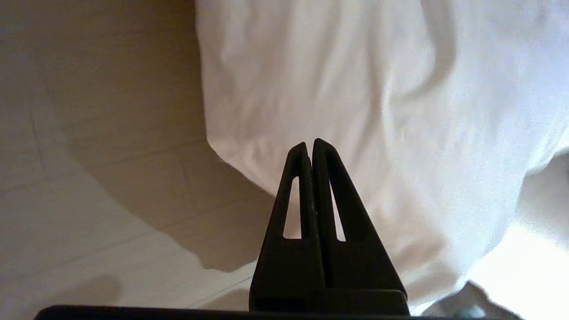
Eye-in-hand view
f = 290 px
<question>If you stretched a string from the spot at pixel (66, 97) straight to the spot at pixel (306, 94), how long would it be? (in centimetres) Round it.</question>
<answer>70</answer>
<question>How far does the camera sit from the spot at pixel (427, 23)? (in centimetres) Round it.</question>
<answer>29</answer>
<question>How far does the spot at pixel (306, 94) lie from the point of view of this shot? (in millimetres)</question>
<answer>267</answer>
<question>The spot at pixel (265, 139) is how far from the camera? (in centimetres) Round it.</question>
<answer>30</answer>
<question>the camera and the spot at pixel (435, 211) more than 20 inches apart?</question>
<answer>No</answer>
